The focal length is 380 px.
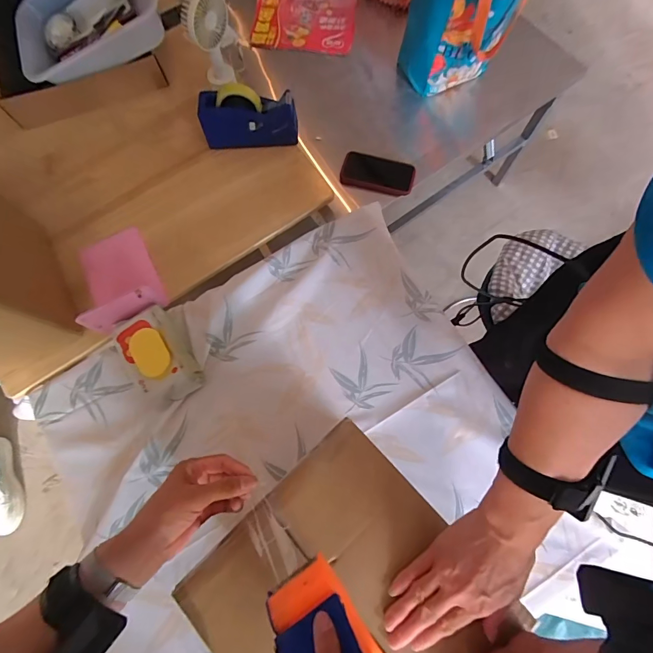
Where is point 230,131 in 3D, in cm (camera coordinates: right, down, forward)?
(-20.2, -41.1, 80.3)

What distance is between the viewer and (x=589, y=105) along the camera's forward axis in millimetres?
1361

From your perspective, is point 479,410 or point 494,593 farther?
point 479,410

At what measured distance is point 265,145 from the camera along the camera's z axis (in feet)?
2.77

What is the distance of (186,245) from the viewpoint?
2.547ft

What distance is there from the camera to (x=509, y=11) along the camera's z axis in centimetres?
74.0

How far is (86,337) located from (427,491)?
0.70 m

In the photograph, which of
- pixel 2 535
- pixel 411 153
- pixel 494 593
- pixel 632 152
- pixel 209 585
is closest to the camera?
pixel 494 593

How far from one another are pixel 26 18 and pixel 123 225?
55.4 centimetres

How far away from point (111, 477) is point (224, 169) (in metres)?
0.65

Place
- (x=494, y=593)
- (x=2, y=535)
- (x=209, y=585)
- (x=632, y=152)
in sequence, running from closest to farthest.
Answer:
1. (x=494, y=593)
2. (x=209, y=585)
3. (x=2, y=535)
4. (x=632, y=152)

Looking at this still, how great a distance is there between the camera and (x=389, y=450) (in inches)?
26.79

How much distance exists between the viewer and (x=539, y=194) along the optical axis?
52.44 inches

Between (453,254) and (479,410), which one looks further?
(453,254)

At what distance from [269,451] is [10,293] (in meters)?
0.48

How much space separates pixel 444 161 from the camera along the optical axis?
2.929 feet

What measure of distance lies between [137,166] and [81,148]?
16.8 centimetres

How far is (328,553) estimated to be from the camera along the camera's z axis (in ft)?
1.33

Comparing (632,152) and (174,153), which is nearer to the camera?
(174,153)

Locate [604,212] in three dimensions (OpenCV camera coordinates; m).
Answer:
(0.940, -0.383, 1.289)

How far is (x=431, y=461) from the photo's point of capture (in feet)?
2.21

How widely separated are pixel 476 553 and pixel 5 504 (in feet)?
4.18

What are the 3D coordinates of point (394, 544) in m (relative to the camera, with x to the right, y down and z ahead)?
(0.073, 0.232, 0.407)
